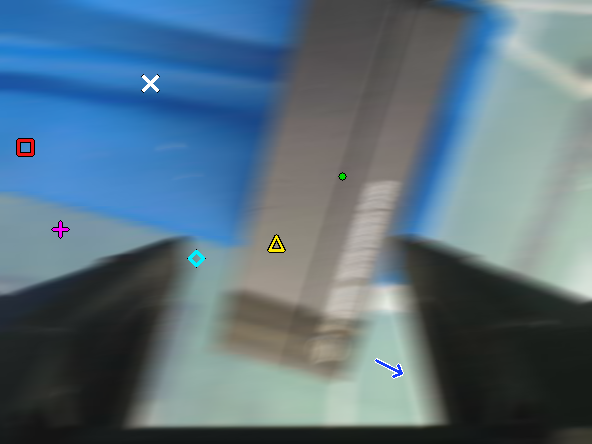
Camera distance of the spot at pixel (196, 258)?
The z-distance from the camera to the spot at pixel (196, 258) is 34.7 centimetres.
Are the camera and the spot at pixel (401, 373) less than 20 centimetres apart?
no
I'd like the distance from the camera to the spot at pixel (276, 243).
The image puts the spot at pixel (276, 243) at a depth of 21.7 centimetres.
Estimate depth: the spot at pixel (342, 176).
The range from the camera to the spot at pixel (342, 176) is 20.6 centimetres.
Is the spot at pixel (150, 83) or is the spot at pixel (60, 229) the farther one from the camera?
Between the spot at pixel (150, 83) and the spot at pixel (60, 229), the more distant from the lens is the spot at pixel (60, 229).
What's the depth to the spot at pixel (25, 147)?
The z-distance from the camera to the spot at pixel (25, 147) is 30.5 centimetres.
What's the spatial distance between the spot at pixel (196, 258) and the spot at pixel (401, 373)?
distance from the spot at pixel (196, 258) to the spot at pixel (401, 373) is roughly 14.6 centimetres
